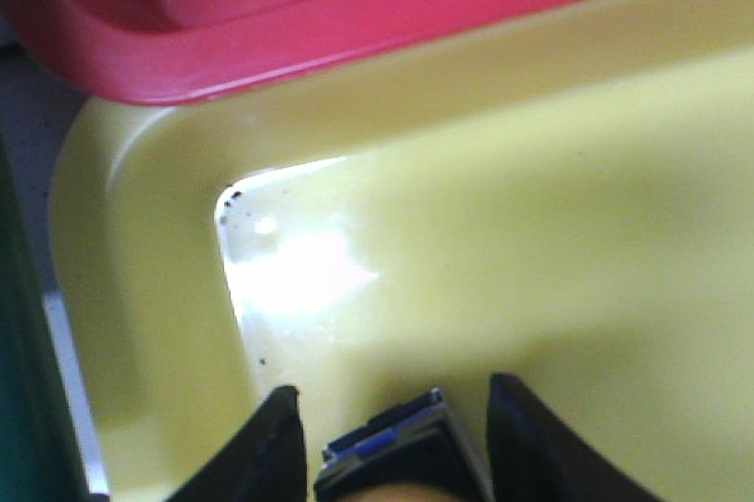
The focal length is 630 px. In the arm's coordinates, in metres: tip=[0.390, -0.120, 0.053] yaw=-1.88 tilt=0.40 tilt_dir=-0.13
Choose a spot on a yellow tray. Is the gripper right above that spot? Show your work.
Yellow tray: at (553, 198)
Spot straight below the gripper: (409, 415)
Offset right in the picture ≈ 0.034 m
Offset up in the picture ≈ 0.047 m
Picture right, in the arm's axes = (cos(yaw), sin(yaw)) = (cos(-1.88), sin(-1.88)) = (-0.304, -0.953)
Picture up, in the arm's axes = (-sin(yaw), cos(yaw)) = (0.953, -0.304)
Move = offset right × picture right + offset up × picture up = 0.034 × (-0.304, -0.953) + 0.047 × (0.953, -0.304) = (0.034, -0.047) m
Goal = tip + move = (0.390, -0.120) + (0.034, -0.047) = (0.424, -0.167) m
Distance to move = √(0.034² + (-0.047)²) = 0.058 m
Lined up (within 0.02 m)? 0.058 ≥ 0.02, so no
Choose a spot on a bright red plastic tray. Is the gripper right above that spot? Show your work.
Bright red plastic tray: at (131, 35)
Spot straight below the gripper: (409, 415)
Offset right in the picture ≈ -0.055 m
Offset up in the picture ≈ 0.079 m
Picture right, in the arm's axes = (cos(yaw), sin(yaw)) = (cos(-1.88), sin(-1.88)) = (-0.304, -0.953)
Picture up, in the arm's axes = (-sin(yaw), cos(yaw)) = (0.953, -0.304)
Move = offset right × picture right + offset up × picture up = -0.055 × (-0.304, -0.953) + 0.079 × (0.953, -0.304) = (0.092, 0.028) m
Goal = tip + move = (0.390, -0.120) + (0.092, 0.028) = (0.482, -0.092) m
Distance to move = √(0.092² + 0.028²) = 0.096 m
Lined up (within 0.02 m)? 0.096 ≥ 0.02, so no
